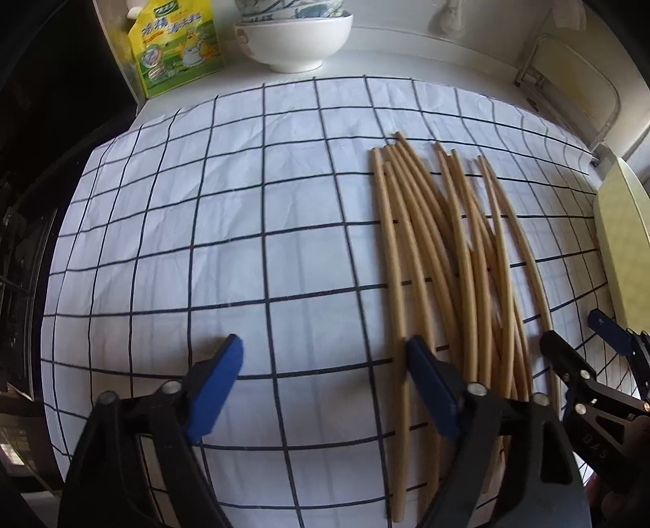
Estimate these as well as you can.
Does the surface at (437, 191) fall at a range of less than 10 inches from the camera? Reply YES or NO.

YES

Is the surface at (251, 108) nearer to the camera than the surface at (380, 215), or the other way round? Answer in a sentence.

Comparing the surface at (380, 215) with the surface at (251, 108), the nearer to the camera is the surface at (380, 215).

If I drew a straight line from the dark grid at (203, 244) to the surface at (281, 378), how long would it be? Answer in a sentence.

Between the dark grid at (203, 244) and the surface at (281, 378), the distance is 3.6 inches.

What's the camera depth reading for the surface at (484, 132)? Answer in a sentence.

The depth of the surface at (484, 132) is 7.2 inches.

Going by depth from the camera, is the surface at (219, 222) the nearer one relative to the surface at (281, 378)? Reply YES or NO.

NO

Depth reading at the dark grid at (203, 244)? Answer in a sentence.

The range from the camera to the dark grid at (203, 244) is 5.4 inches.

Give the 3D distance separating the surface at (380, 215) and the surface at (219, 222). Answer in a sentence.

Between the surface at (380, 215) and the surface at (219, 222), the distance is 3.9 inches.

Kindly provide the distance between the surface at (484, 132) and the surface at (330, 480). Answer in a sentence.

The distance separating the surface at (484, 132) and the surface at (330, 480) is roughly 12.0 inches.

